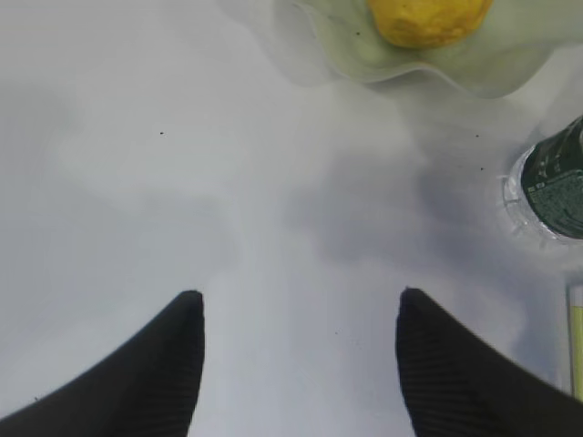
[request] If the gripper's lateral error is its position minus the pear's, with leftward positive in the camera view, is that error negative or positive?
[reply] Positive.
[request] Is the pear's pixel x-coordinate greater than half the image width?
[reply] Yes.
